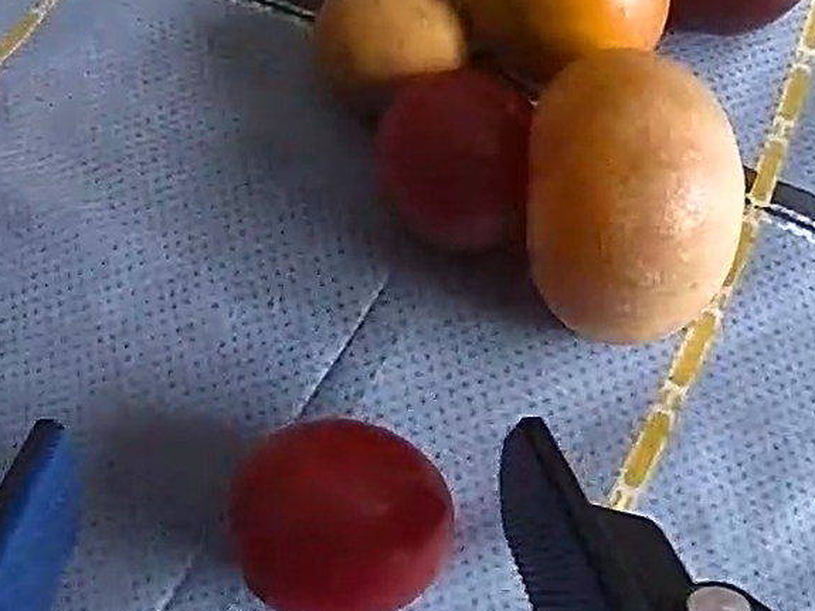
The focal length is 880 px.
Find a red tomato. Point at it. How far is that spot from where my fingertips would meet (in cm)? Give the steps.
Where the fingertips would meet: at (302, 456), depth ≈ 12.9 cm
Red tomato: at (339, 520), depth ≈ 11.3 cm
Forward = object depth - fingertip depth = 11.3 - 12.9 = -1.6 cm
Right of the fingertips ≈ 0.5 cm
Down from the fingertips ≈ 0.5 cm
Total distance = sqrt(forward^2 + right^2 + down^2) = sqrt((-1.6)^2 + 0.5^2 + 0.5^2) = 1.7 cm
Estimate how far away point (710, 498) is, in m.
0.129
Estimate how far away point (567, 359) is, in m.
0.144
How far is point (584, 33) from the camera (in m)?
0.140
